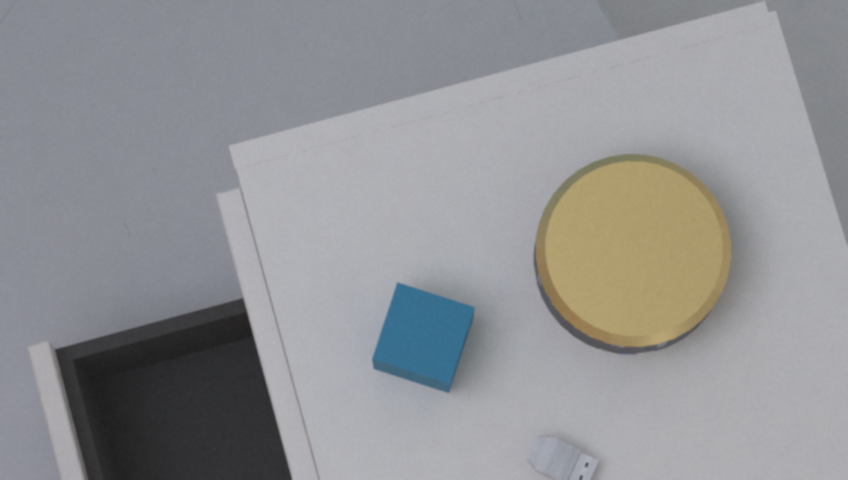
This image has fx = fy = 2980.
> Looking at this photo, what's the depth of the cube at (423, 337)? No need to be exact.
1.3 m.
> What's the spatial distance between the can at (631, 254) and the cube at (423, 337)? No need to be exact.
0.1 m.
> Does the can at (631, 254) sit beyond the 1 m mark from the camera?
Yes.
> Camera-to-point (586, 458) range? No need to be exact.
1.3 m.
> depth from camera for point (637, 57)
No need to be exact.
1.3 m.
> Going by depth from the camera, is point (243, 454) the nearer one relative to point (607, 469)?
No.
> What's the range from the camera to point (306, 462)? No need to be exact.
1.3 m.
